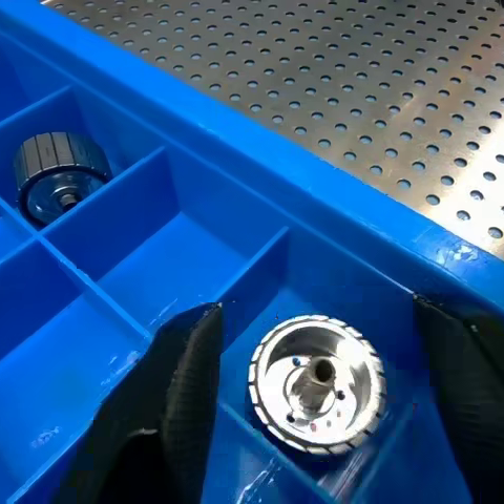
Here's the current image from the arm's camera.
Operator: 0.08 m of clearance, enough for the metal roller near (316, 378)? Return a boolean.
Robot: true
